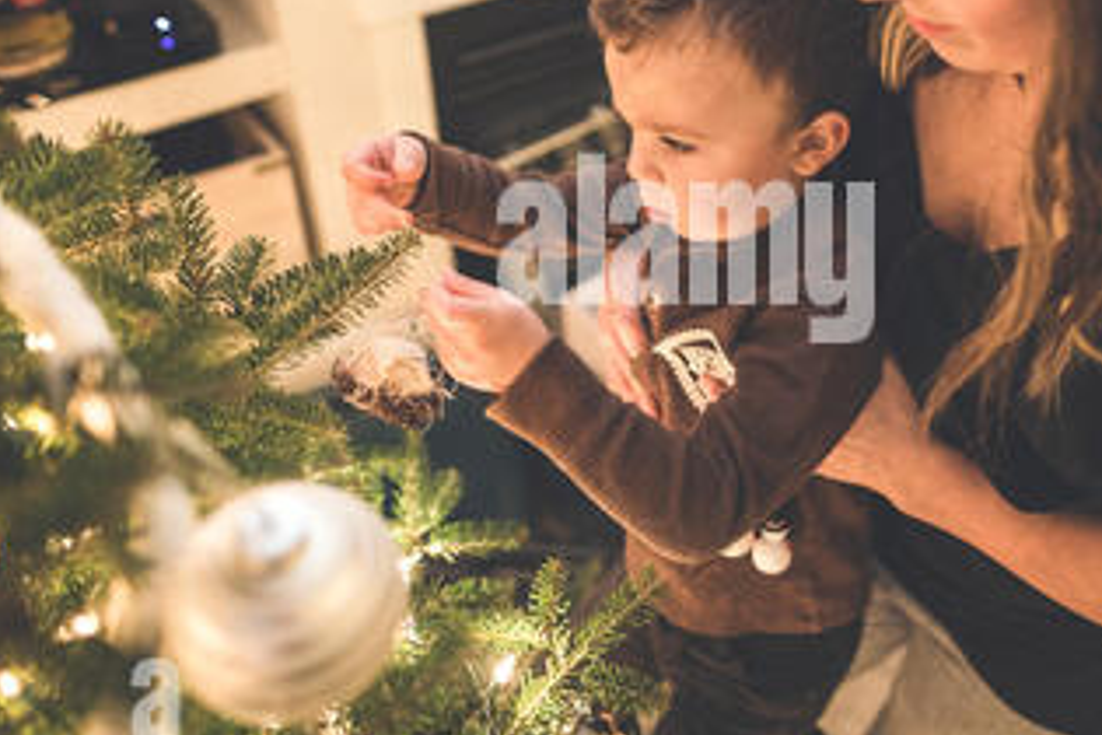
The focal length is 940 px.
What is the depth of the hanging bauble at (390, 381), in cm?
75.3
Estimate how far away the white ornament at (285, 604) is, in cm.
29.4
